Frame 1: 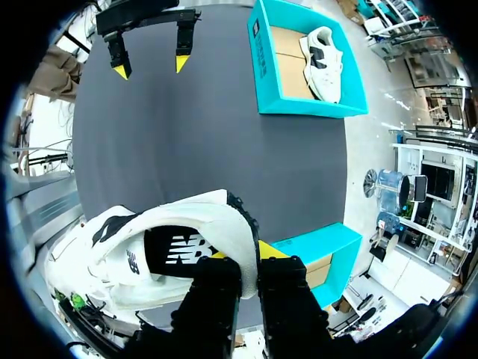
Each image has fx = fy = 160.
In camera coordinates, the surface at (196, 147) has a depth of 37.6 cm.
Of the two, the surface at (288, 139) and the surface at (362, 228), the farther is the surface at (362, 228).
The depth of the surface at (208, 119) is 36.9 cm.
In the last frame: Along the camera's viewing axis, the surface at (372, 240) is 190.6 cm out.
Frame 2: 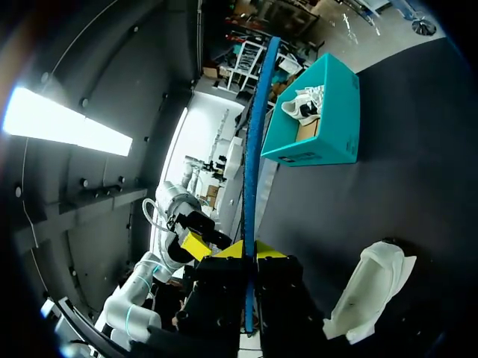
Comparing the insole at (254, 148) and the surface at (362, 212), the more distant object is the surface at (362, 212).
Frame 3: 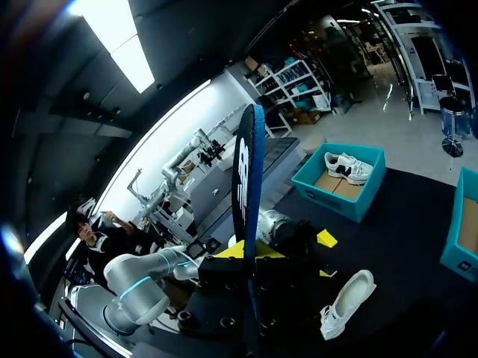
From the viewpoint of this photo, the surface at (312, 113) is 318.2 cm away.
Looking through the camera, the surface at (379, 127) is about 170.1 cm away.
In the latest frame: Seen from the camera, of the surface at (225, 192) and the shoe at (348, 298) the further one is the surface at (225, 192).
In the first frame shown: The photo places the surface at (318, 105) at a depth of 30.5 cm.
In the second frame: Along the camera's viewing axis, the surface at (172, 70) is 330.0 cm out.
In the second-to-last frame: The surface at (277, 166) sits 79.1 cm from the camera.
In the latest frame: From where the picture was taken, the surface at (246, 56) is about 370.9 cm away.
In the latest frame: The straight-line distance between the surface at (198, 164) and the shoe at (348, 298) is 445.7 cm.
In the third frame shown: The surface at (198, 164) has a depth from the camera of 429.1 cm.
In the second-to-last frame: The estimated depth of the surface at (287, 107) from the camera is 56.8 cm.
